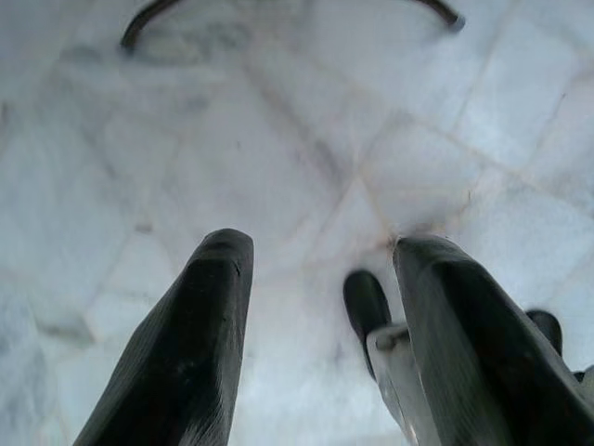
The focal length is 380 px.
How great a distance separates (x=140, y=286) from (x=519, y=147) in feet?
2.388

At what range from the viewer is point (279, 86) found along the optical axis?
0.702 meters

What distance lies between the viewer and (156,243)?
69.9cm

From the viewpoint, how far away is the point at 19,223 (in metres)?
0.770

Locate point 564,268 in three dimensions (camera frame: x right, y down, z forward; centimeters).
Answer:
(45.7, 8.3, 65.0)

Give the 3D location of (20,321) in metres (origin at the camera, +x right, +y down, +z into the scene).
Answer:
(-0.531, 0.192, 0.719)

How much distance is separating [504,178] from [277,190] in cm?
40.2

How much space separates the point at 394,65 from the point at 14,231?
32.15 inches

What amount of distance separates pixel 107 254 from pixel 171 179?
0.185 meters

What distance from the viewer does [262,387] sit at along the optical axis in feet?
2.170

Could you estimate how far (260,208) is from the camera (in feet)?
2.262

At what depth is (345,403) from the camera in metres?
0.649

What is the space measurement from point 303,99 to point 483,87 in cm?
32.4

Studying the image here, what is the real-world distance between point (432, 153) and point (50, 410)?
0.841m

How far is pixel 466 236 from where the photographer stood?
2.174ft

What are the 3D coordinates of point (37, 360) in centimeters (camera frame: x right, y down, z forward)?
(-49.2, 26.1, 70.7)

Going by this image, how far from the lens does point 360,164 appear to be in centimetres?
68.3

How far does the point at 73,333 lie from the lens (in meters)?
0.703
